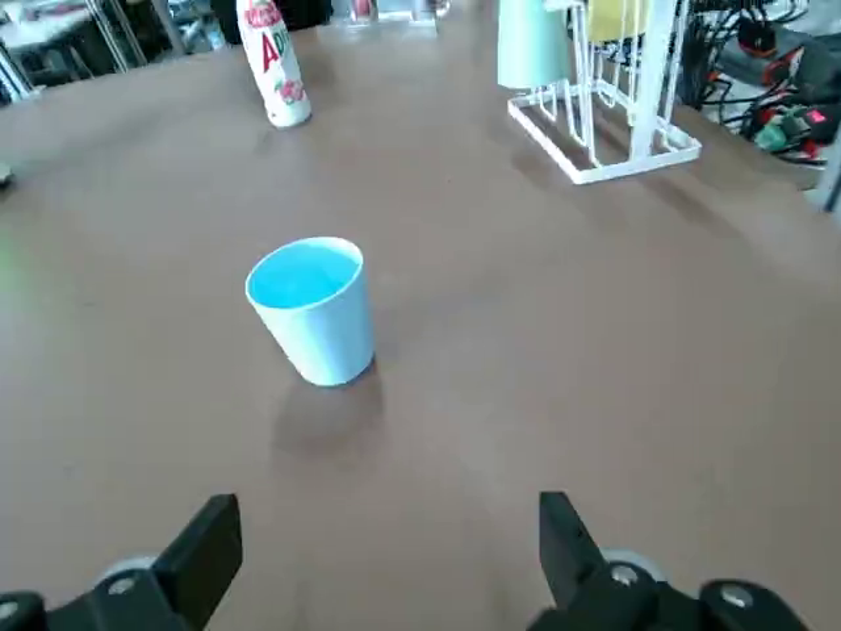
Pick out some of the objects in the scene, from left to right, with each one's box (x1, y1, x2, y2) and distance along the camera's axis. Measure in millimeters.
- white bottle: [237, 0, 311, 128]; 677 mm
- light blue cup: [246, 237, 375, 386]; 368 mm
- light blue cup: [498, 0, 570, 89]; 503 mm
- white wire cup rack: [509, 0, 702, 184]; 457 mm

